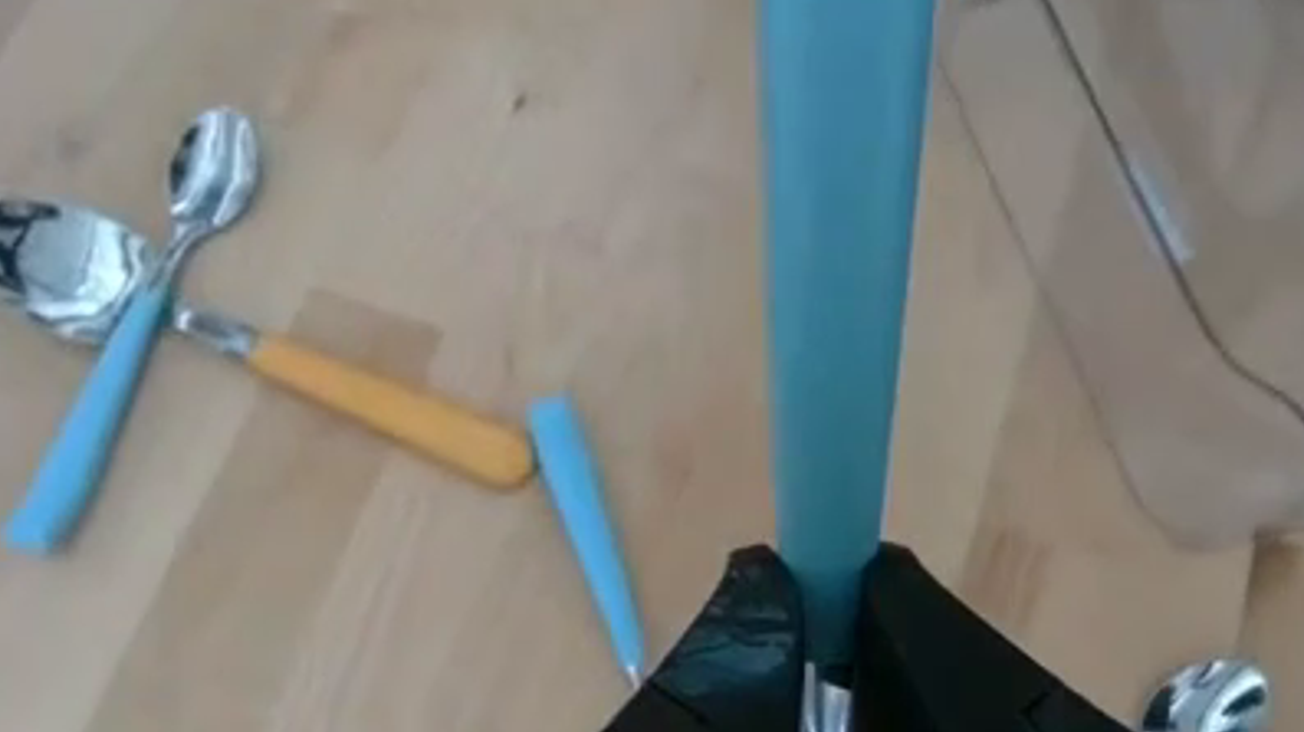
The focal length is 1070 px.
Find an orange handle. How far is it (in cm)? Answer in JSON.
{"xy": [438, 428], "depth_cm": 34.1}
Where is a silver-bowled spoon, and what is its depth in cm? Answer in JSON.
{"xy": [218, 149], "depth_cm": 35.4}
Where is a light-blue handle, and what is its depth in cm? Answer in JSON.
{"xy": [64, 484], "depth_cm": 32.1}
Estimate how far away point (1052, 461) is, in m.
0.36
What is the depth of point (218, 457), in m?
0.34
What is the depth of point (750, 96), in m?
0.40
